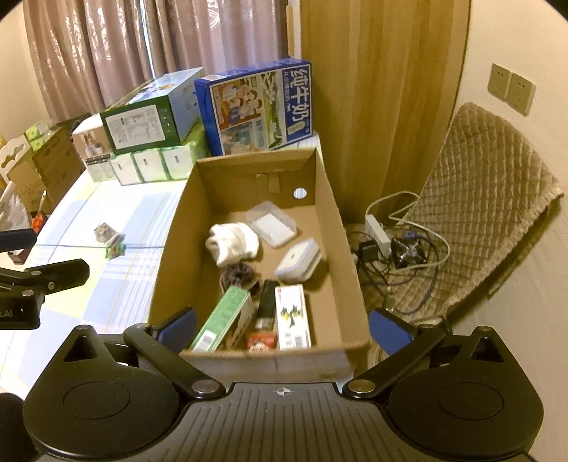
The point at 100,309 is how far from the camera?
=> The depth is 39.2 cm.
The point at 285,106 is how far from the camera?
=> The depth is 61.2 cm.
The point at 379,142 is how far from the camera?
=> The depth is 78.6 cm.
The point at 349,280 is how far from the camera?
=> The depth is 28.6 cm.
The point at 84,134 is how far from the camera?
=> The depth is 53.4 cm.
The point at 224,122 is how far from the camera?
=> The depth is 54.6 cm.
